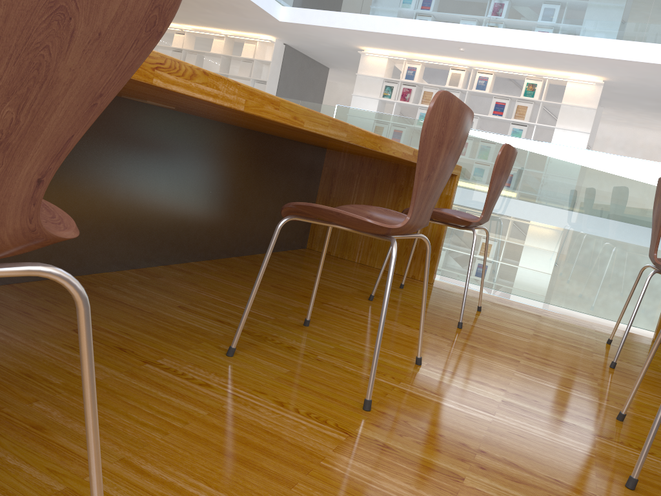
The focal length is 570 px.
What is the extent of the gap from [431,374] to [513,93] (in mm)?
9902

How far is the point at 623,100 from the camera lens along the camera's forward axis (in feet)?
29.4

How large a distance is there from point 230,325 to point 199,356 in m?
0.26

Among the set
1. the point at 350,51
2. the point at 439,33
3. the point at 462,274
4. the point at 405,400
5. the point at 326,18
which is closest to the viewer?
the point at 405,400

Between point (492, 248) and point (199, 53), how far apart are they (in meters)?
9.38

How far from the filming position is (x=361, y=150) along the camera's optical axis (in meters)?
2.04

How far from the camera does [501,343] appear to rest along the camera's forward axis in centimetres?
203

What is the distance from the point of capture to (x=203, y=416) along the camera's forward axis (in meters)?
1.05

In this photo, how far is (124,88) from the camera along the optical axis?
1140 millimetres

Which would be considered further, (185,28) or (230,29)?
(185,28)

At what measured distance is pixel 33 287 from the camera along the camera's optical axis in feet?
5.14

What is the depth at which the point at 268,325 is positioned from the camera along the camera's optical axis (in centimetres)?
167

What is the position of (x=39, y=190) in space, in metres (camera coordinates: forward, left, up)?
(0.45, 0.23, 0.05)

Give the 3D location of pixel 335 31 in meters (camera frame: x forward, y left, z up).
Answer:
(8.45, -0.07, 3.19)

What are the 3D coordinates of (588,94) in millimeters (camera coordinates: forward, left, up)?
(7957, -3585, 2131)

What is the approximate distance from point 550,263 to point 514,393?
145 centimetres

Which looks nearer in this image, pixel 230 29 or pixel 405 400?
pixel 405 400

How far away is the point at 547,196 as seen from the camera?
9.18 feet

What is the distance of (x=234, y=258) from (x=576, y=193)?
1651 millimetres

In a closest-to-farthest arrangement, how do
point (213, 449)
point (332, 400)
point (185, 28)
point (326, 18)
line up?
1. point (213, 449)
2. point (332, 400)
3. point (326, 18)
4. point (185, 28)

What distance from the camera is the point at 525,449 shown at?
1.20m

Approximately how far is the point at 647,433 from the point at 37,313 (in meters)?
1.54

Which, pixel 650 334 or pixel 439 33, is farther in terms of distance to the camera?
pixel 650 334
